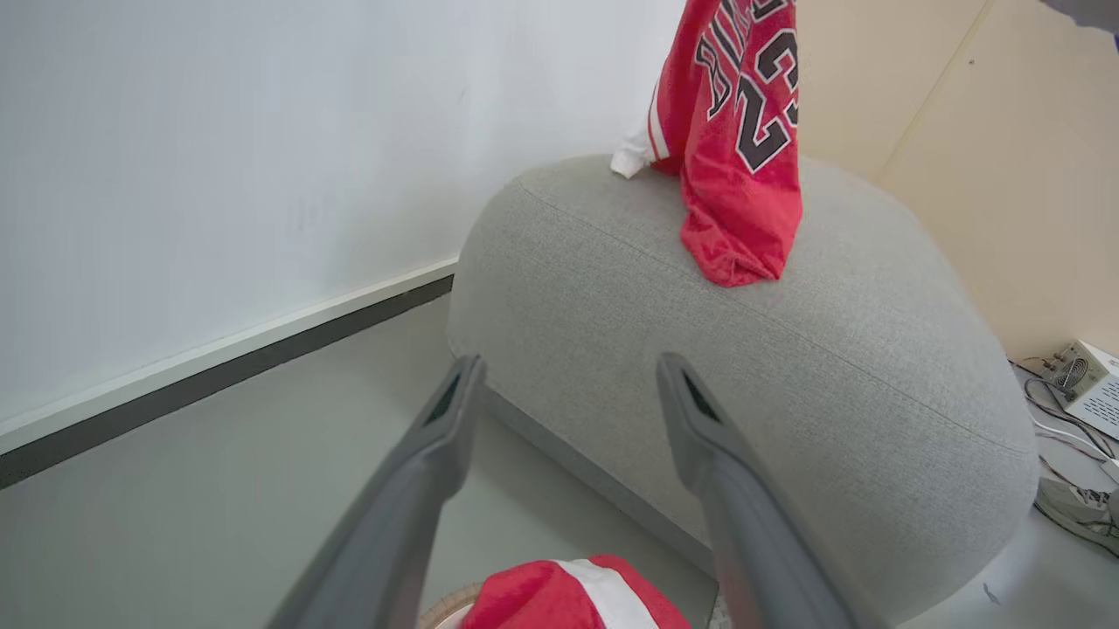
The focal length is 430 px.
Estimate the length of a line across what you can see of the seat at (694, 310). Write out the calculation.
Physical size ≈ 50.9 cm
Opposite edges: (512, 182), (1012, 535)
Size in pixels = √((1012 - 512)² + (535 - 182)²) = 612 px
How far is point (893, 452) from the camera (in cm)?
30.1
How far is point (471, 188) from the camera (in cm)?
69.6
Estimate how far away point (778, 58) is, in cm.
31.1
